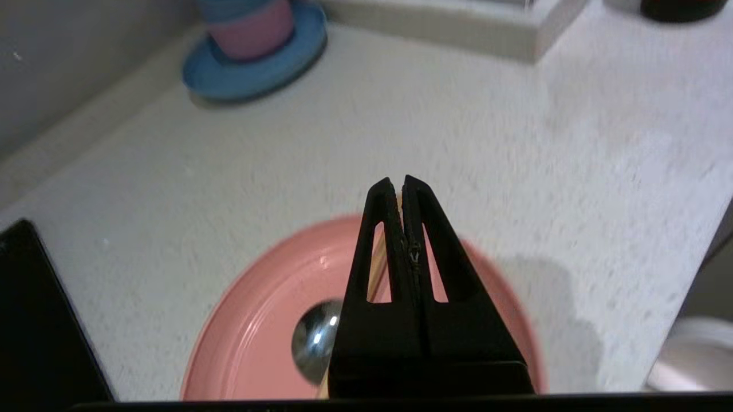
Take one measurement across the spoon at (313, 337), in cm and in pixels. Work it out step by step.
True size ≈ 4.7 cm
Opposite edges: (304, 378), (322, 301)
Size in pixels = √((322 − 304)² + (378 − 301)²) = 79 px
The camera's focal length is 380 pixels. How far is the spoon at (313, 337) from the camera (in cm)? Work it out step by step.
Depth = focal length × true size ÷ size in pixels = 380 × 4.7 ÷ 79 = 22.6 cm
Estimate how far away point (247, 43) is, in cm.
42.9
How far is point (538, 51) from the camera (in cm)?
32.0
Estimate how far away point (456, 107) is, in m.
0.324
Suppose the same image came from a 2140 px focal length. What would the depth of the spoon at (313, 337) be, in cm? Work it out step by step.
Depth = focal length × true size ÷ size in pixels = 2140 × 4.7 ÷ 79 = 127.3 cm
